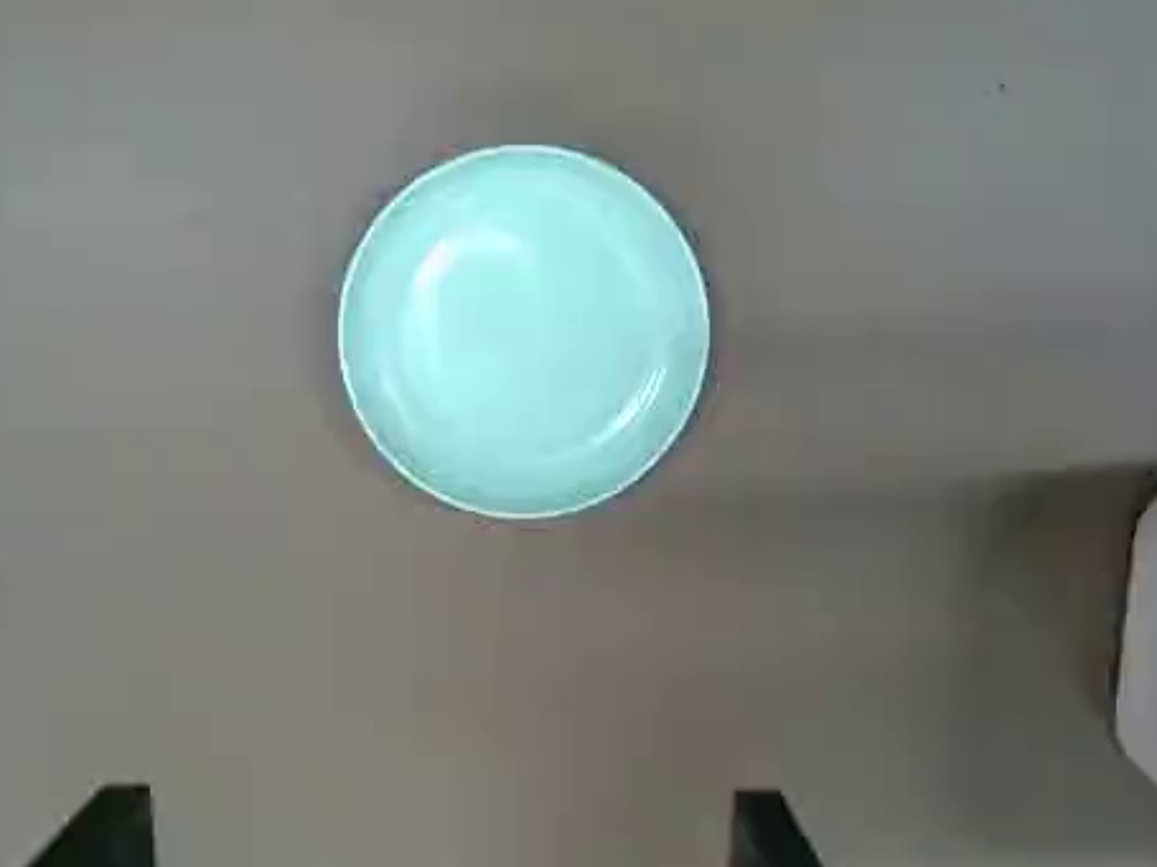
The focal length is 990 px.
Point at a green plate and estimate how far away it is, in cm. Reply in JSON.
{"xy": [522, 316], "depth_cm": 54.4}
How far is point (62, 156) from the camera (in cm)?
53.7
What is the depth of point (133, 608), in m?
0.592
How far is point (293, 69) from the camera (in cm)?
52.6
